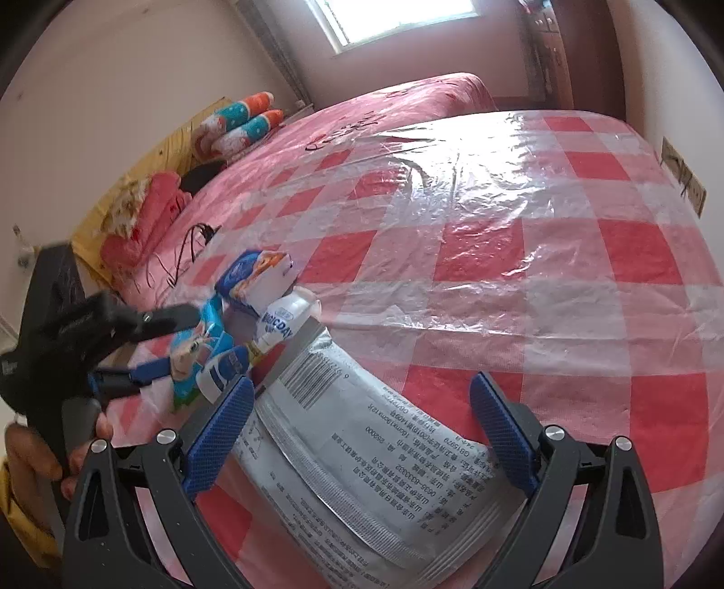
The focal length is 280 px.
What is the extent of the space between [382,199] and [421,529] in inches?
10.02

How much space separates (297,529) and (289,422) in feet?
0.18

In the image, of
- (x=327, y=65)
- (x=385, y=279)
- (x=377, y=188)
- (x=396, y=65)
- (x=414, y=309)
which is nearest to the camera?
(x=414, y=309)

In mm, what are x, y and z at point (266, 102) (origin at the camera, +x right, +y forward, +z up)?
(-794, 1739, 1592)

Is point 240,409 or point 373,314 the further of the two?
point 373,314

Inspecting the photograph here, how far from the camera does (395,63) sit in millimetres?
1832

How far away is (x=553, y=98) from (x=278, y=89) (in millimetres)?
2680

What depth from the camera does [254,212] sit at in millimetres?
397

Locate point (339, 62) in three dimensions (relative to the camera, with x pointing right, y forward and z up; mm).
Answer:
(-248, 1987, 2316)

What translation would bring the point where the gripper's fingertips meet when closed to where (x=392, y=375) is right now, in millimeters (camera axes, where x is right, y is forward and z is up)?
(13, 12, -3)

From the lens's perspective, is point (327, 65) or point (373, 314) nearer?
point (373, 314)

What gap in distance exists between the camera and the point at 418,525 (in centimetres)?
7.8

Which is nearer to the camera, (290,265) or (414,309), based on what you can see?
(414,309)

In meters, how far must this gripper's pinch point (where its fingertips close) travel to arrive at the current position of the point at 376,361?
0.02

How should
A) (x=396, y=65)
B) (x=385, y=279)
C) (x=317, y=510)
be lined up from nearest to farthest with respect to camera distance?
(x=317, y=510) → (x=385, y=279) → (x=396, y=65)

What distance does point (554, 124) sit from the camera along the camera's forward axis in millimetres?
227

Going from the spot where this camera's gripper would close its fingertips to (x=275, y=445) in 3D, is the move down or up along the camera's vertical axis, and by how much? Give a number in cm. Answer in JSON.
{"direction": "down", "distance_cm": 3.4}

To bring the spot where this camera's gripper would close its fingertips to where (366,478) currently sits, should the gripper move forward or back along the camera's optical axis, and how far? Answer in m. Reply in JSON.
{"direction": "back", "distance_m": 0.036}

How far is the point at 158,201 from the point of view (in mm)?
1275

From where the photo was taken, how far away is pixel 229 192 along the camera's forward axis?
3.497 feet

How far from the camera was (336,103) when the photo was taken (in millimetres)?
2390

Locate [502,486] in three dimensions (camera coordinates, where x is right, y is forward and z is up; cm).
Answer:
(5.1, 7.7, -6.9)

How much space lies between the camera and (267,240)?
306 millimetres

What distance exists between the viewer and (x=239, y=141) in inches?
65.07

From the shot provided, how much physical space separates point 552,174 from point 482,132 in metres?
0.13

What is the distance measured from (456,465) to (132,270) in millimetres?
1824

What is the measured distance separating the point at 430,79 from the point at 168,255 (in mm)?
1582
